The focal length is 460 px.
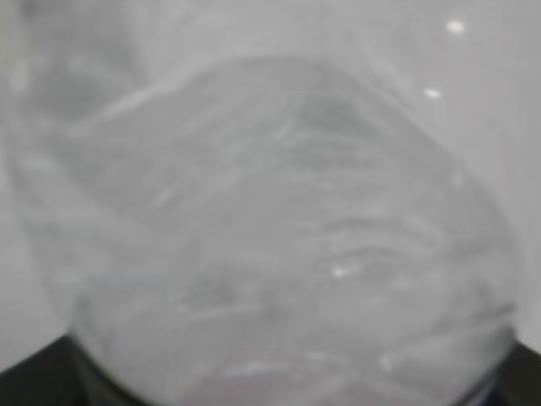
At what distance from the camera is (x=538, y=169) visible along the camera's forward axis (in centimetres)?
32.6

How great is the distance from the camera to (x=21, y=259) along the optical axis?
0.33 m

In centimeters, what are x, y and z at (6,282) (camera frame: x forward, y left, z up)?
(31.6, 17.5, -5.2)

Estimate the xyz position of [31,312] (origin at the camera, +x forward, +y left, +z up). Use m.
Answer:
(0.313, 0.156, -0.071)

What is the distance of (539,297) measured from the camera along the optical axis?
0.35 metres

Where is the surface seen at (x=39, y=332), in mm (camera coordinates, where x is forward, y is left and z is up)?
(308, 149, -83)

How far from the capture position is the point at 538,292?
1.127ft

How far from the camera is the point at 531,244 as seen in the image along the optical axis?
33.5cm

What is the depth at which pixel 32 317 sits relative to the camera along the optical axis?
0.31m

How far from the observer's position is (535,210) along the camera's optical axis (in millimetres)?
330

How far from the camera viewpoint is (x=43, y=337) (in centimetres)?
30.8

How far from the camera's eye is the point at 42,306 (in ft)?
1.05
